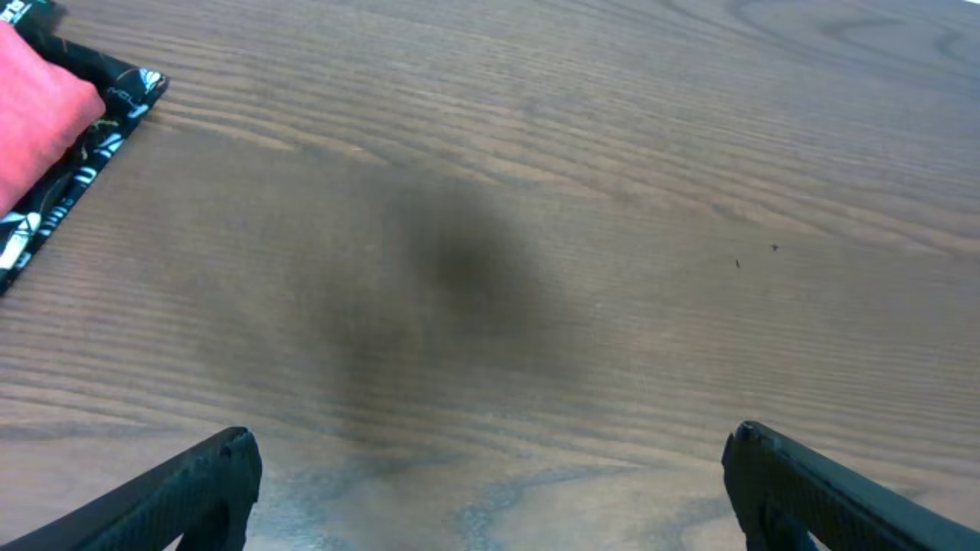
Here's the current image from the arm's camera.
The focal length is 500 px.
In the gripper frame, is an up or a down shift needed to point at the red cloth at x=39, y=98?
Up.
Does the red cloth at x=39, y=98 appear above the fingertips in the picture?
Yes.
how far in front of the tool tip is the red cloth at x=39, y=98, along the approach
185 mm.
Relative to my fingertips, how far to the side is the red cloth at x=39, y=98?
Left by 223 mm.
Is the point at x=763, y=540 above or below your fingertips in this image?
Below.
